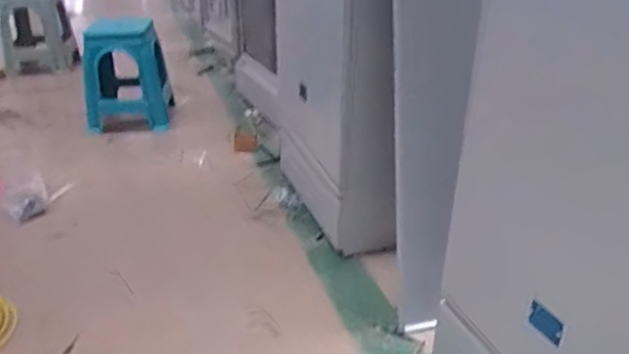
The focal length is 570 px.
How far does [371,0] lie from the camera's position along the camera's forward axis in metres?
1.351

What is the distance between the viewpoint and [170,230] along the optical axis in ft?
5.565

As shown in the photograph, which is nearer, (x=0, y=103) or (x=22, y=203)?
(x=22, y=203)

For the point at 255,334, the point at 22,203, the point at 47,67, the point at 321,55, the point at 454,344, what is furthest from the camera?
the point at 47,67

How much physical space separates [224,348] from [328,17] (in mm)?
857

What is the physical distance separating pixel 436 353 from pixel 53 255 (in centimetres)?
109.6

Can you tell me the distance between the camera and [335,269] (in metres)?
1.551

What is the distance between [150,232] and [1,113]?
108.6 cm

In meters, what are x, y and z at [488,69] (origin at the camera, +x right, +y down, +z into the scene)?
(0.308, -0.191, 1.046)

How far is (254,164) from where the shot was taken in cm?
210.3

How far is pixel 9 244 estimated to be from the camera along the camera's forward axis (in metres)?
1.582

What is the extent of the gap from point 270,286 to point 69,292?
1.898 feet

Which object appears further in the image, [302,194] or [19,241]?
[302,194]

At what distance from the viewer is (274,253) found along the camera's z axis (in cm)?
158.4

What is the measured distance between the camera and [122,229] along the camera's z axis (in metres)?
1.718

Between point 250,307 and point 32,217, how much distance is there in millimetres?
799

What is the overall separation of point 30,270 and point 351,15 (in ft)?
3.639

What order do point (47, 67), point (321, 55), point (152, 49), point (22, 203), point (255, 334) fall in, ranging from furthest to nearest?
1. point (47, 67)
2. point (152, 49)
3. point (22, 203)
4. point (321, 55)
5. point (255, 334)

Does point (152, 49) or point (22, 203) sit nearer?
point (22, 203)

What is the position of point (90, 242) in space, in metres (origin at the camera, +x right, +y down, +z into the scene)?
(-0.676, 0.197, 1.662)

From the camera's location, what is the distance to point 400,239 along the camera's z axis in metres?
1.420

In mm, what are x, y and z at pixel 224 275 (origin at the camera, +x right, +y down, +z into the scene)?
(-245, 269, 1521)

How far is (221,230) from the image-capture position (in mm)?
1670
